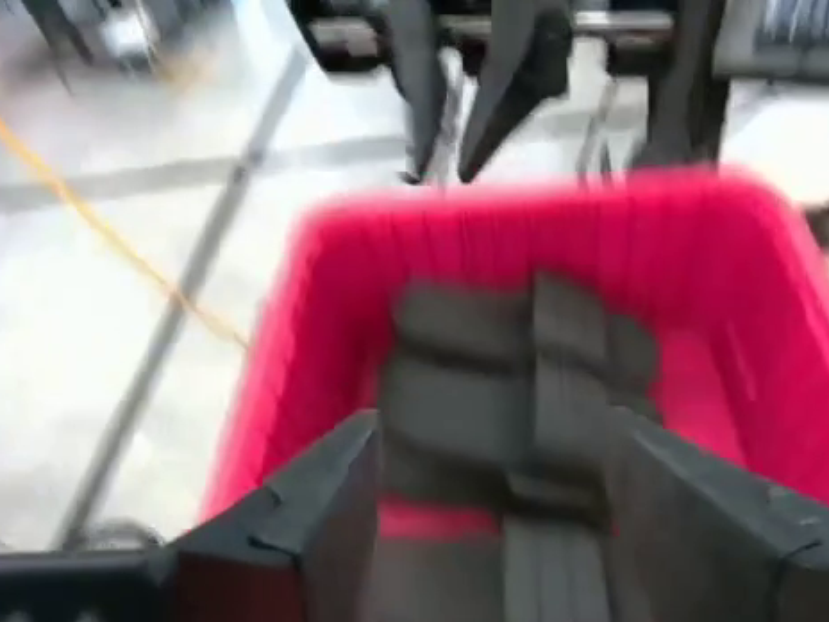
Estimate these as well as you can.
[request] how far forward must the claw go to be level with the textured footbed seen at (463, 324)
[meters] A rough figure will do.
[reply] approximately 0.42 meters
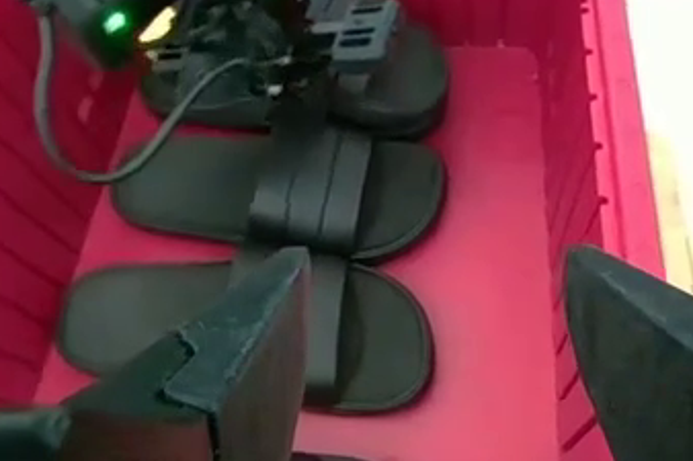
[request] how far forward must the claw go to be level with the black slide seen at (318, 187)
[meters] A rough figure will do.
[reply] approximately 0.36 meters
